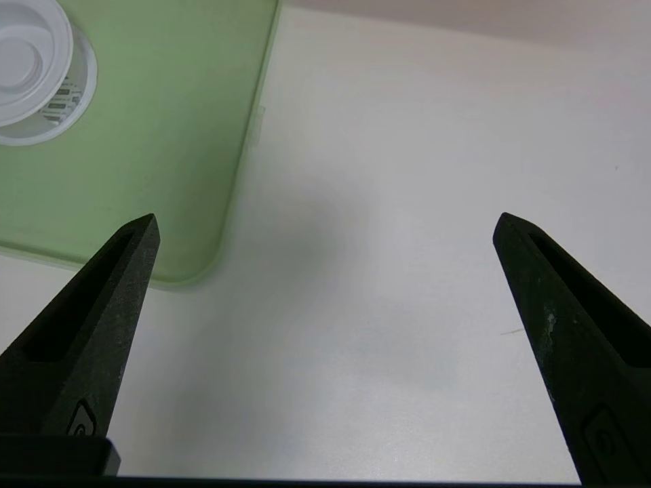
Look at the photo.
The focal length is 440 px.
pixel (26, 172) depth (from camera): 11.7 inches.
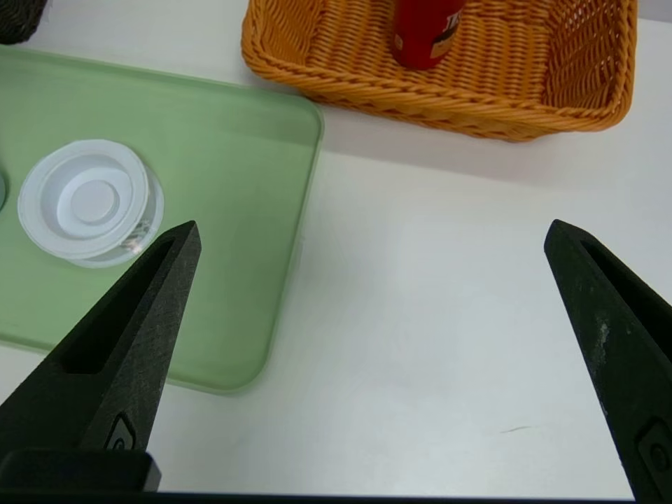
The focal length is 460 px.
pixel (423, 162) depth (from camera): 16.4 inches.
